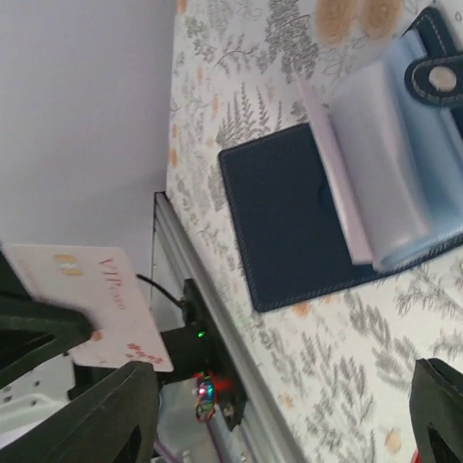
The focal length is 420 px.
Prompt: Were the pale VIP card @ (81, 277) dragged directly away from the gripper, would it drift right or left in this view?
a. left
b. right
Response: a. left

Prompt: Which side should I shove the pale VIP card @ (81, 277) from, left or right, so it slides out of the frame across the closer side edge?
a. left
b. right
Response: b. right

